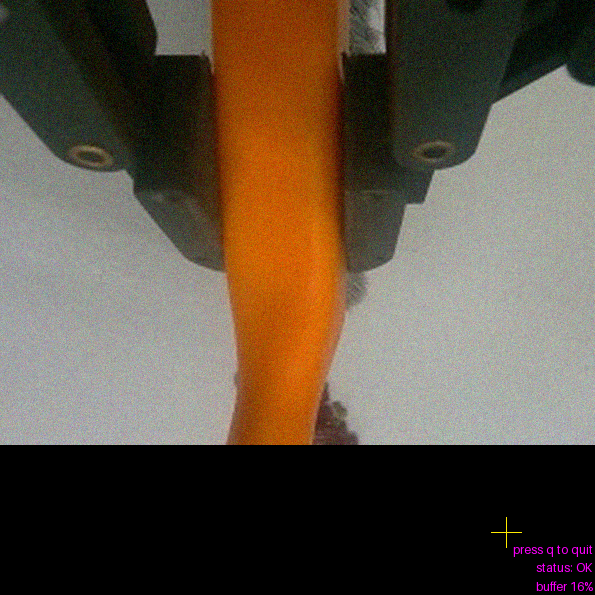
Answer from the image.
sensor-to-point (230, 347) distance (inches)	9.0
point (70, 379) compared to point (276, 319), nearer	point (276, 319)
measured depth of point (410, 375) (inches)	10.2
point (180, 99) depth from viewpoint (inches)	3.2
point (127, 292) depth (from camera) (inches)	8.0
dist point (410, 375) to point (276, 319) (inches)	8.0
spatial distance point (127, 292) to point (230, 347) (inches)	2.1
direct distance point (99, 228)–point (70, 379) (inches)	3.0
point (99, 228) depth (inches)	7.4
